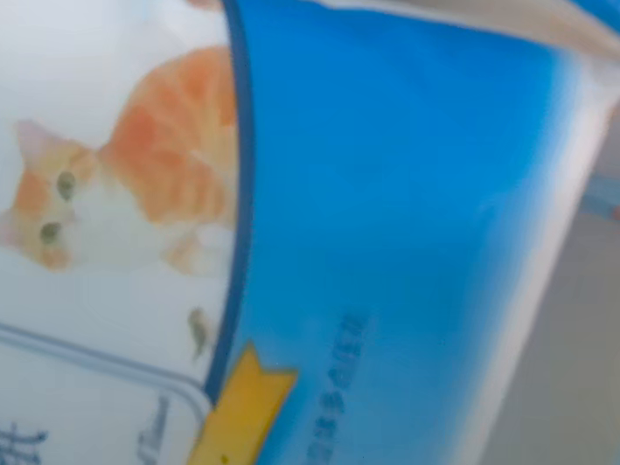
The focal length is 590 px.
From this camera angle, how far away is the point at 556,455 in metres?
0.119

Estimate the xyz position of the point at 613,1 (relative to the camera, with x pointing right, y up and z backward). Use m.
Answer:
(0.029, 0.023, -0.071)

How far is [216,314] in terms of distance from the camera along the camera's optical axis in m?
0.065

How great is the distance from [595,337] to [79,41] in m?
0.096

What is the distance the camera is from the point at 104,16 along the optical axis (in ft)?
0.185

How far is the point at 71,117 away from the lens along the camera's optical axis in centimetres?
5.8

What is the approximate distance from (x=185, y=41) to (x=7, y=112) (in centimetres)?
2.1

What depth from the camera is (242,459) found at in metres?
0.070

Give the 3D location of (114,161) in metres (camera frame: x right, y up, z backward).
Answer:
(-0.021, 0.007, -0.060)

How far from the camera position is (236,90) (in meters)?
0.060

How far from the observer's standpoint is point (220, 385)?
6.8cm

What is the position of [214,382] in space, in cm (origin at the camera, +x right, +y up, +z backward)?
(-1.1, -1.6, -6.8)

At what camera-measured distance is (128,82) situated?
0.058 m

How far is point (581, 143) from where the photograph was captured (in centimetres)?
6.9
